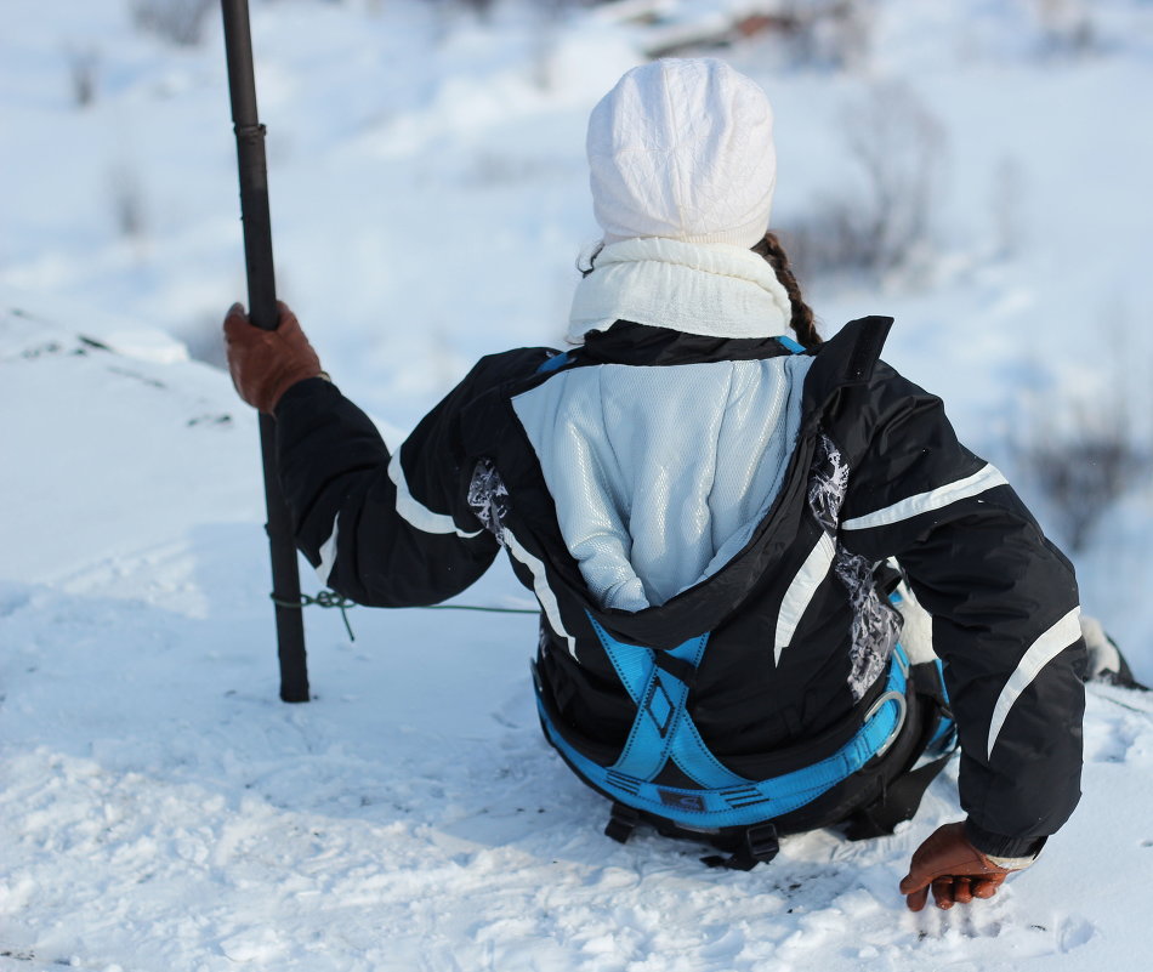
Check whether the blue backpack harness seen at 708,771 measures more than 0.6 meters from side to side. Answer: No
Determine whether the white knit hat seen at 683,154 is narrower than 0.1 meters. Answer: No
How far from the camera would you say the blue backpack harness seen at 708,771 is? A rough figure will do. Answer: Approximately 2.2 meters
